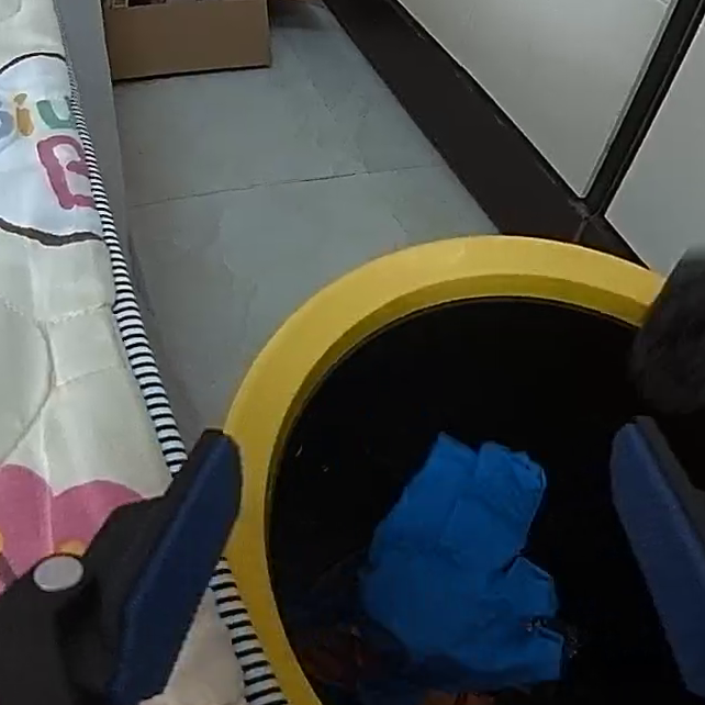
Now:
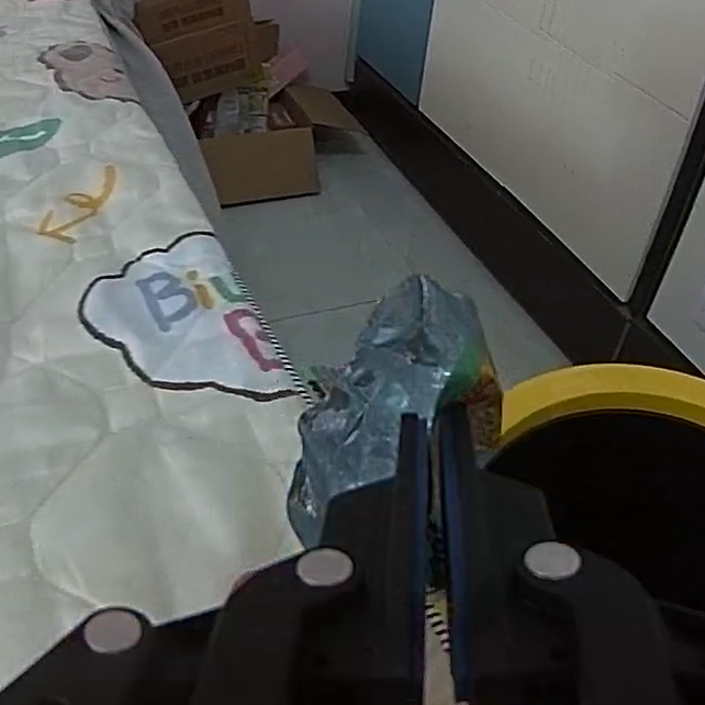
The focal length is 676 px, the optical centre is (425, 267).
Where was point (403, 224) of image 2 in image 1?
[355, 103]
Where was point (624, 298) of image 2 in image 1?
[581, 193]
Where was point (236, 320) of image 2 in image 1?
[51, 147]
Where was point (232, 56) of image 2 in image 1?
out of view
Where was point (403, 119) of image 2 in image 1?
out of view
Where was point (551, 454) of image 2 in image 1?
[446, 348]
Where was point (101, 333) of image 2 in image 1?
out of view
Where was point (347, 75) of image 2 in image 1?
out of view
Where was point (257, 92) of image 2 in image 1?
out of view
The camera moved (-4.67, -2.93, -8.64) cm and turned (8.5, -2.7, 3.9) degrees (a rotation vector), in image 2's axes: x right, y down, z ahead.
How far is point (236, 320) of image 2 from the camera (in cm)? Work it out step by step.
In image 1: (51, 147)
Lens distortion: too large to triangulate
Estimated depth ≈ 34.7 cm
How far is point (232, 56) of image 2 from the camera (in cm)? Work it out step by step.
In image 1: out of view, so can't triangulate
Estimated depth ≈ 140.2 cm
